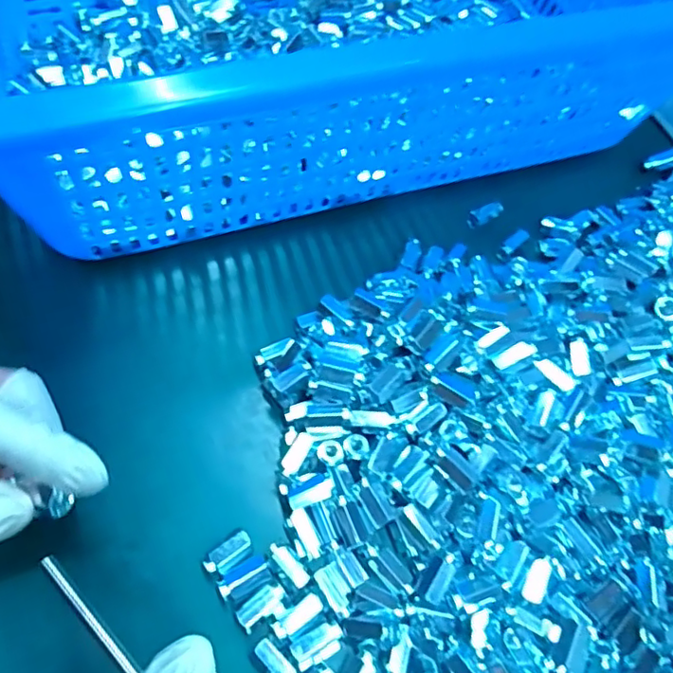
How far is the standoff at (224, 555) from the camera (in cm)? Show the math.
Endpoints: (205, 572), (250, 537)
Actual size ≈ 2.4 cm
Size in the image = sqrt((250 - 205)^2 + (572 - 537)^2) = 57 px
Focal length ≈ 580 px
Depth = focal length * actual size / size in the image = 580 * 2.4 / 57 = 24.4 cm
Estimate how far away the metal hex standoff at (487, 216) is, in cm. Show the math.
Endpoints: (467, 222), (503, 207)
Actual size ≈ 2.4 cm
Size in the image = sqrt((503 - 467)^2 + (222 - 207)^2) = 39 px
Depth = focal length * actual size / size in the image = 580 * 2.4 / 39 = 35.7 cm
